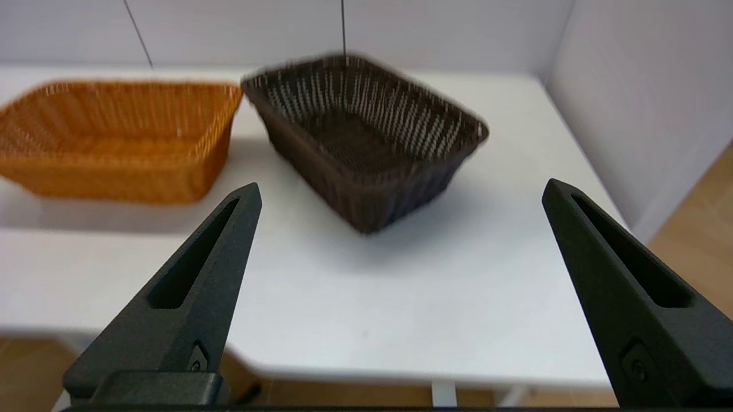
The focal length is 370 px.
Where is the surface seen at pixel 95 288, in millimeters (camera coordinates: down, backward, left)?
(80, -370, 274)

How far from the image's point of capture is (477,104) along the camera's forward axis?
2.099 ft

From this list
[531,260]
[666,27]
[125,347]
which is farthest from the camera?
[666,27]

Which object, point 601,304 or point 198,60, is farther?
point 198,60

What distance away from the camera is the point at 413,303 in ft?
1.146

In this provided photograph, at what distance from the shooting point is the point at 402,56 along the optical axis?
0.724 m

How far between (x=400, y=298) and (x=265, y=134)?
0.361 metres

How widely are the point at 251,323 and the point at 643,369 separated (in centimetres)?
31.5

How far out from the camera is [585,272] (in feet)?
0.329

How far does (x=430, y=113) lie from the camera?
1.541ft

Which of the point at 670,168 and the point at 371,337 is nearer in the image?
the point at 371,337

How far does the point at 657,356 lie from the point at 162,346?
97 millimetres

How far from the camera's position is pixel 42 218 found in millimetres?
450

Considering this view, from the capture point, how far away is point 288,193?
474 millimetres

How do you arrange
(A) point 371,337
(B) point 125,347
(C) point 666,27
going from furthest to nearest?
(C) point 666,27 → (A) point 371,337 → (B) point 125,347

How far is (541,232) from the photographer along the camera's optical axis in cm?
41.3

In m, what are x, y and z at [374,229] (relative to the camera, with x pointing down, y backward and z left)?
(0.023, -0.406, -0.008)

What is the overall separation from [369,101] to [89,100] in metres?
0.413

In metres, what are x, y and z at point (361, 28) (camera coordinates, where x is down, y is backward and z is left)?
(-0.337, -0.689, 0.011)

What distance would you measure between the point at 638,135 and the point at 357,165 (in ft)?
1.198

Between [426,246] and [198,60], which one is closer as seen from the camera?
[426,246]

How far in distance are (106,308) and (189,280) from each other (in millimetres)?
344

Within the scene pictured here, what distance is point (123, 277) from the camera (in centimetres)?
38.0
